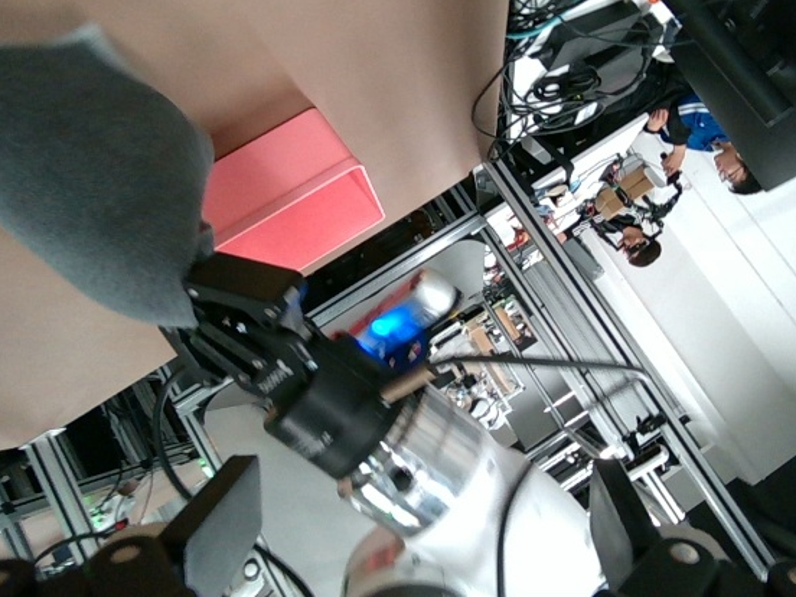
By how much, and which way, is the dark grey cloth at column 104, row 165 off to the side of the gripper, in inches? 9 inches to the left
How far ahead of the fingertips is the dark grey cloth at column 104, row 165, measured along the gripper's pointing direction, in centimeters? 21 centimeters
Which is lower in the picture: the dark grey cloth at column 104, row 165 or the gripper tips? the gripper tips
